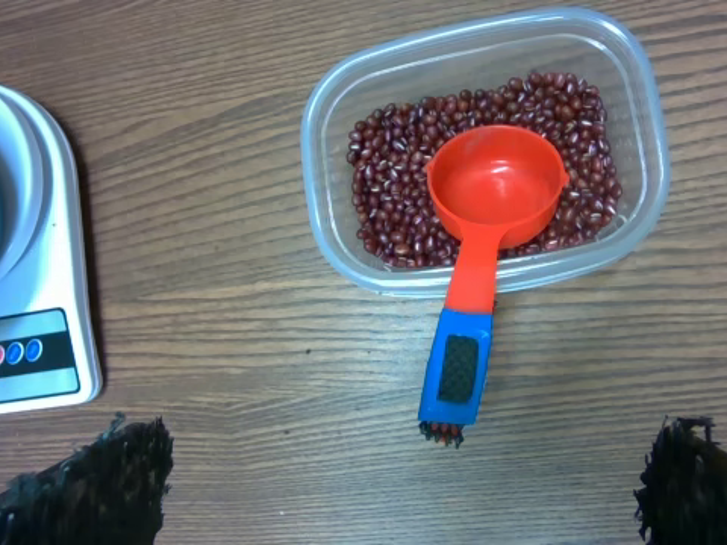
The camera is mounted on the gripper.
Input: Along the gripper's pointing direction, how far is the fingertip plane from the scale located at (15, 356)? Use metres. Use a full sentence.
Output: The scale located at (15, 356) lies ahead of the gripper tips, along the gripper axis, by 0.189 m.
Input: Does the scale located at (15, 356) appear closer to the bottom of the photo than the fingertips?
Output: No.
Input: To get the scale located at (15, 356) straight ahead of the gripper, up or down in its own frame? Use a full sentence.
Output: To aim directly at the scale located at (15, 356), the end effector must shift, in its own frame, down.
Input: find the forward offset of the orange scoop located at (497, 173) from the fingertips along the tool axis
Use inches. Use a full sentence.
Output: Measured along the approach axis, the fingertips are short of the orange scoop located at (497, 173) by 7.3 in.
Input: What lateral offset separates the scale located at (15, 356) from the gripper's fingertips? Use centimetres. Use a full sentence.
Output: The left/right gap between the gripper fingers and the scale located at (15, 356) measures 25.8 cm left.
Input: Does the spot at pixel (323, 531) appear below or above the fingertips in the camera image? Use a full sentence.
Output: In the camera image, the spot at pixel (323, 531) is below the fingertips.
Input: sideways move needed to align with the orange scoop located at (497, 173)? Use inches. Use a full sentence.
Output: Taken left-right from the claw, the orange scoop located at (497, 173) is located 1.7 in right.
